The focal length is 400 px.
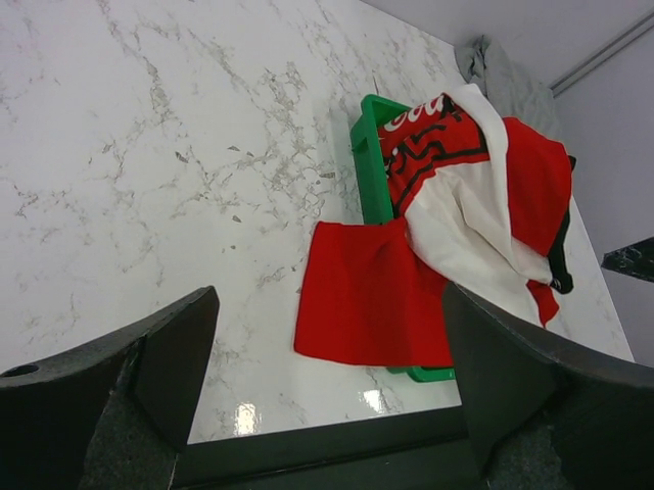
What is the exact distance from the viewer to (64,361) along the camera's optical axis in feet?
0.263

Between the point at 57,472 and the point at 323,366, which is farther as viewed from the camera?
the point at 323,366

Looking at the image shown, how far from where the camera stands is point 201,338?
13.0 centimetres

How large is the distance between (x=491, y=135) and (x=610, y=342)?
521mm

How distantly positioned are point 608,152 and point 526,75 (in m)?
0.252

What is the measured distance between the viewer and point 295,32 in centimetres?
60.5

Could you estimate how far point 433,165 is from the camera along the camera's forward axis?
485 mm

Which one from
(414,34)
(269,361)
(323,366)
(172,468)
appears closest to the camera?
(172,468)

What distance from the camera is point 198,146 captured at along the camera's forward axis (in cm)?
44.5

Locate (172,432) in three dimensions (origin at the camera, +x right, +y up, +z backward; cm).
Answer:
(-4.3, -5.0, -10.6)

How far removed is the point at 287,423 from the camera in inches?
15.01

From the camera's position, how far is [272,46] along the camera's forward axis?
1.860ft

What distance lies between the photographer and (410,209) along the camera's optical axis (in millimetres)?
467

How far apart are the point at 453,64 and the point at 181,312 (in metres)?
0.858

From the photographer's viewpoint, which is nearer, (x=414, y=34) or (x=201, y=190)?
(x=201, y=190)

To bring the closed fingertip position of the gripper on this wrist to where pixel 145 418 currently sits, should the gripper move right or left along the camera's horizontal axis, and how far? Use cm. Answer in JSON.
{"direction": "left", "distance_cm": 4.2}

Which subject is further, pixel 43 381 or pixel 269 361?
pixel 269 361

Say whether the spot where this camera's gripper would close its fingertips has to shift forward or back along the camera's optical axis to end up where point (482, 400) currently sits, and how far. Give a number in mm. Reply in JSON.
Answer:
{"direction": "back", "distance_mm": 40}

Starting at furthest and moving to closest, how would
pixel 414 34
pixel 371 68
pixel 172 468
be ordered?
pixel 414 34 > pixel 371 68 > pixel 172 468

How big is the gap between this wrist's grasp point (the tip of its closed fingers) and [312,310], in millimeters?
292

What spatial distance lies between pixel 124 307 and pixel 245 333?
0.367 feet

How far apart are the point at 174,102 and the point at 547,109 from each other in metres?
0.795

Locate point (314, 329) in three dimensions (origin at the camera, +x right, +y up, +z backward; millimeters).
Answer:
(-20, -89, -429)

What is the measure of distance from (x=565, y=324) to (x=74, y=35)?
0.800 meters

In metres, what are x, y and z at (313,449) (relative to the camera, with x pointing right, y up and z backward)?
(-0.019, -0.197, -0.384)

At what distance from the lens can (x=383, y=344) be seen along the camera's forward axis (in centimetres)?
42.6

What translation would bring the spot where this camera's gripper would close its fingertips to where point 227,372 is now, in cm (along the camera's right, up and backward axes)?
(-9.6, -9.8, -22.1)
